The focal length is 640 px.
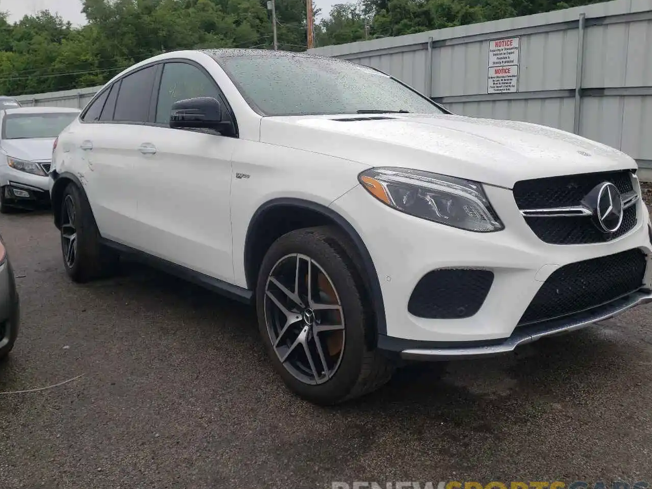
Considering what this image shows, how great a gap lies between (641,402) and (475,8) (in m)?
47.8

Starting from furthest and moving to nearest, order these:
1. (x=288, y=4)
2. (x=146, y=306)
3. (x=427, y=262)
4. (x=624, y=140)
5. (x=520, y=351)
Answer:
(x=288, y=4), (x=624, y=140), (x=146, y=306), (x=520, y=351), (x=427, y=262)

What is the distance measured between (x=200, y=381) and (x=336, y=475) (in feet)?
3.70

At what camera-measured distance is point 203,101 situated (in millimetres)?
3247

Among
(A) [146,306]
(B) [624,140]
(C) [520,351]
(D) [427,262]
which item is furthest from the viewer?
(B) [624,140]

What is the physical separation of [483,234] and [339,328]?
0.74m

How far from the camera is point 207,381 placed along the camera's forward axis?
11.0ft

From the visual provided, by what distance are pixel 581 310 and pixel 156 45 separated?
2122 inches

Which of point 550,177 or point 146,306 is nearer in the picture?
point 550,177

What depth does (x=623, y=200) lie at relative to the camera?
114 inches

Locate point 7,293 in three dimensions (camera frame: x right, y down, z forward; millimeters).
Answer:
(-1582, 240, 3221)

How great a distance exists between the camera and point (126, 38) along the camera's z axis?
50785 mm

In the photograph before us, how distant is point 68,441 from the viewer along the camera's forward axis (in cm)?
279

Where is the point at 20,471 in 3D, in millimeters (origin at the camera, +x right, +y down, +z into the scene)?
(-1208, 897, 2588)

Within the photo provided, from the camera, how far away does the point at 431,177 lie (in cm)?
250

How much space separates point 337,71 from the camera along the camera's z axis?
4070 millimetres

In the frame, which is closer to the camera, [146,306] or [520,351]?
[520,351]

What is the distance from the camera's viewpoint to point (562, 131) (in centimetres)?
345

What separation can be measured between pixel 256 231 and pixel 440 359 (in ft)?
3.80

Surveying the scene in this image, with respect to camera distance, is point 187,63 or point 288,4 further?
point 288,4

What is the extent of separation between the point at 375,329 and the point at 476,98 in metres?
8.42

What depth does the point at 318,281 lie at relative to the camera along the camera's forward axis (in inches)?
112

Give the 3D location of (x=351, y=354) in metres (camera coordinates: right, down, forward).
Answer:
(0.11, 0.45, 2.66)
